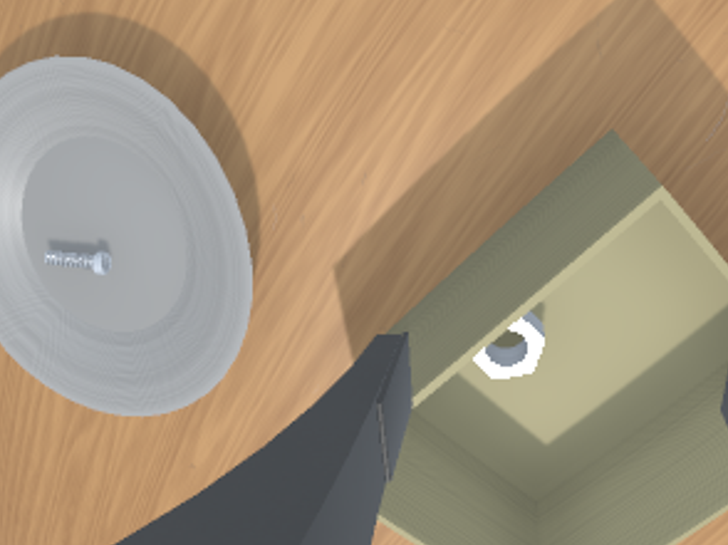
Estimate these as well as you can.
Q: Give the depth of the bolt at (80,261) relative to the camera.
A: 10.1in
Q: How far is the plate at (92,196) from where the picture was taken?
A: 9.9in
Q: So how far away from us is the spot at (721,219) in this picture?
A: 8.3in
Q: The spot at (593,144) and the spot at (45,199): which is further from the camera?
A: the spot at (45,199)
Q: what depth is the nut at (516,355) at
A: 9.4in
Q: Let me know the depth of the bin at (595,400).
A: 9.8in
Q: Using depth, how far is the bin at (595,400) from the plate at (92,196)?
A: 8.9in
